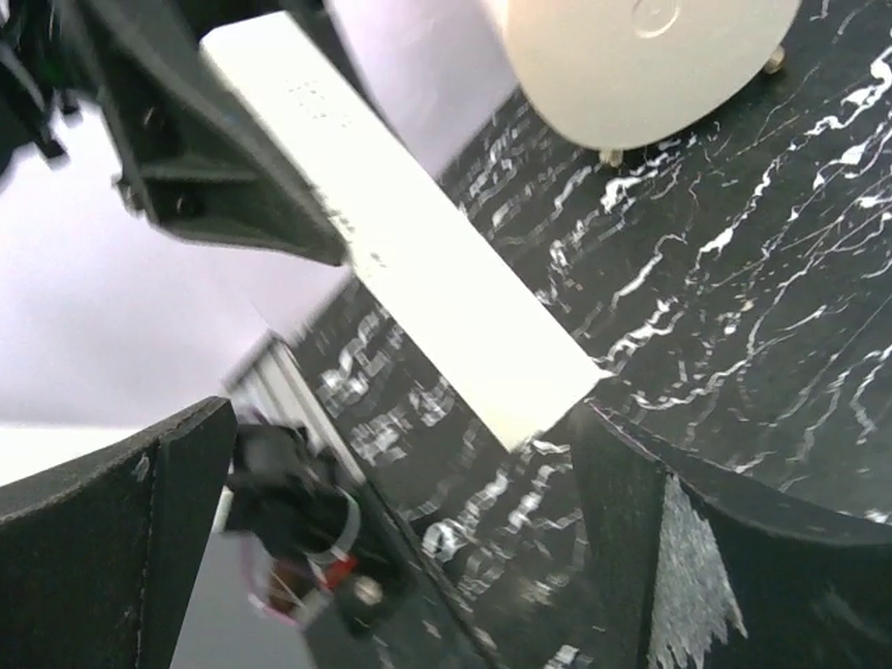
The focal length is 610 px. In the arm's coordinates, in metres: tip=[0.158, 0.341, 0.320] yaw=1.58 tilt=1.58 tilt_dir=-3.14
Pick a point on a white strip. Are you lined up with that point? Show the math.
White strip: at (505, 354)
Spot straight below the gripper: (723, 652)
Error right in the image ~ 0.022 m (as if seen from straight overhead; perspective puts the point's pixel left of the landing spot)
Error up in the image ~ 0.019 m
Image right, in the arm's axes = (cos(yaw), sin(yaw)) = (cos(1.58), sin(1.58)) = (-0.009, 1.000)
Image up, in the arm's axes = (-sin(yaw), cos(yaw)) = (-1.000, -0.009)
Move = error right * image right + error up * image up = 0.022 * (-0.009, 1.000) + 0.019 * (-1.000, -0.009) = (-0.019, 0.022) m
Goal = tip + move = (0.158, 0.341) + (-0.019, 0.022) = (0.139, 0.363) m
Distance to move = sqrt((-0.019)**2 + 0.022**2) = 0.029 m
Lined up (within 0.02 m)? 0.029 >= 0.02, so no
